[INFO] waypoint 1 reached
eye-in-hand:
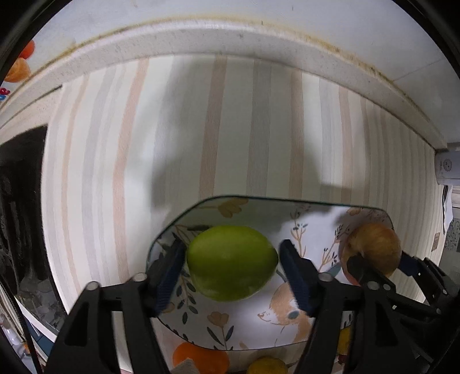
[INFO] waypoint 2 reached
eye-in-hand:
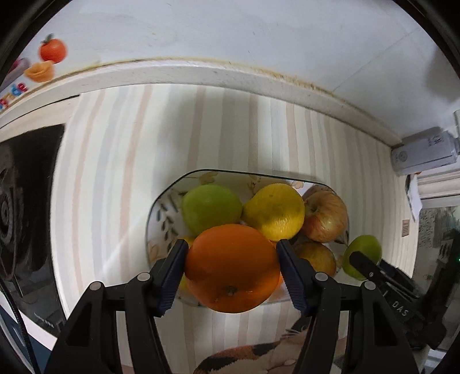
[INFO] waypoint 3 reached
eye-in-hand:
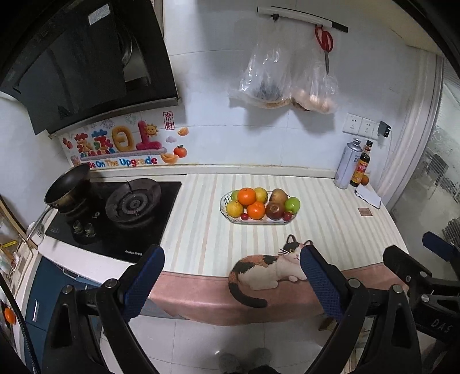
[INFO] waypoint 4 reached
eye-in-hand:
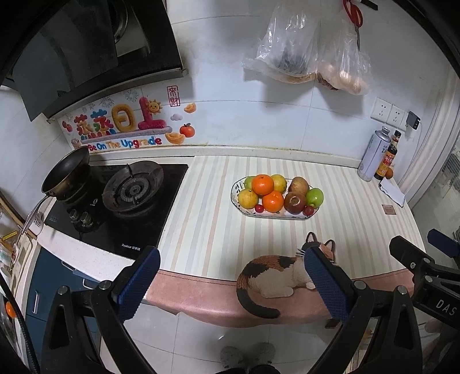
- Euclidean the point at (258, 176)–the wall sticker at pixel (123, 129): 63 centimetres
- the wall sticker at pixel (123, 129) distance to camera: 64 centimetres
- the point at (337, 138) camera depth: 58 centimetres
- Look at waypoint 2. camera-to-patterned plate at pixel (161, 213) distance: 18 centimetres
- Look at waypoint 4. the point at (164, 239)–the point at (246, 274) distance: 25 centimetres
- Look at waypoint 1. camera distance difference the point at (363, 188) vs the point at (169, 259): 7 centimetres
